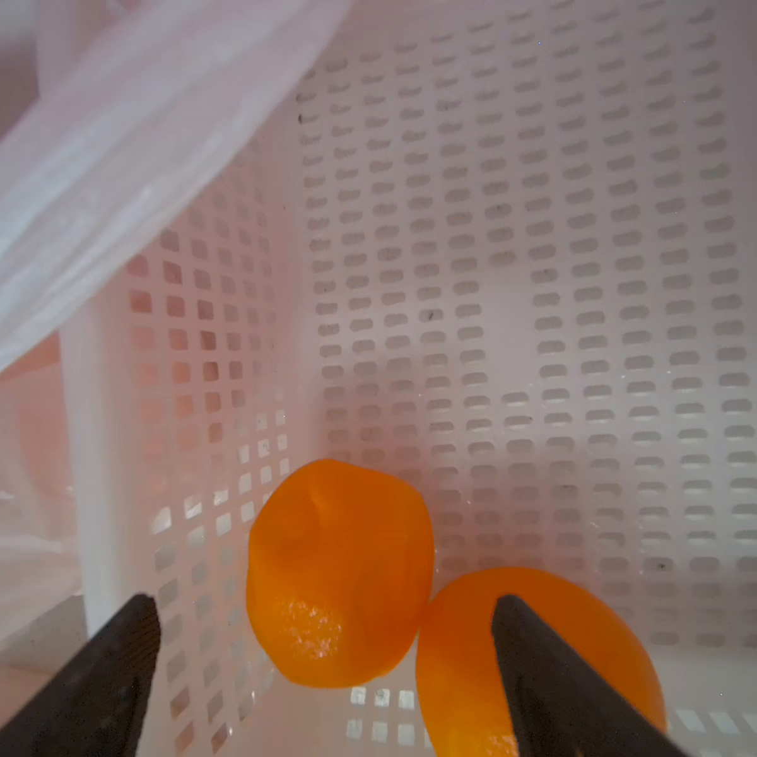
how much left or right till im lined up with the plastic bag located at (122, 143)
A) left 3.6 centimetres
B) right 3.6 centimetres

A)

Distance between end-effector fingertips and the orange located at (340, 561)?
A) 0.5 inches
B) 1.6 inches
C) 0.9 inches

B)

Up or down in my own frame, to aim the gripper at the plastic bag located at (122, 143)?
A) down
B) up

B)

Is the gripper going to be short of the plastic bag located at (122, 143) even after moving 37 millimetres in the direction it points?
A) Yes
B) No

B)

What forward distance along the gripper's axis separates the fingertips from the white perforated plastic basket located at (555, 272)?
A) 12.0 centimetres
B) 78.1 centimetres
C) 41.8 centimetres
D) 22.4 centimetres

A)

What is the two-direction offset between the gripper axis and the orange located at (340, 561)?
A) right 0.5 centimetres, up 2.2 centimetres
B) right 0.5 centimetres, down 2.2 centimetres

B)

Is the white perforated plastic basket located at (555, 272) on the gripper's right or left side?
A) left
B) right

B)

